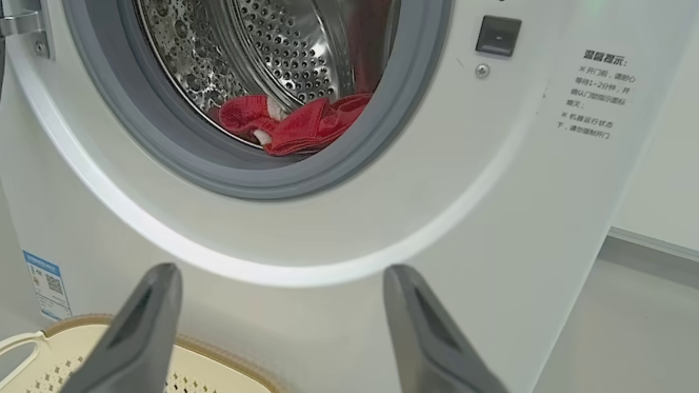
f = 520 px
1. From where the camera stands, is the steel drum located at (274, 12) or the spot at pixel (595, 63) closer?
That would be the spot at pixel (595, 63).
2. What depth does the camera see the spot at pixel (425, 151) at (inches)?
I'd say 14.1 inches.
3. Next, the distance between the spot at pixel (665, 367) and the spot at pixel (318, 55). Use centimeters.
Close to 63.1 centimeters.
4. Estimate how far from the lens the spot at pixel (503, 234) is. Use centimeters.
That's 34.6 centimeters.
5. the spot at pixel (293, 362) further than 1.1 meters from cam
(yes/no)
no
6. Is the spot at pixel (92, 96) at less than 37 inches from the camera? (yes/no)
yes
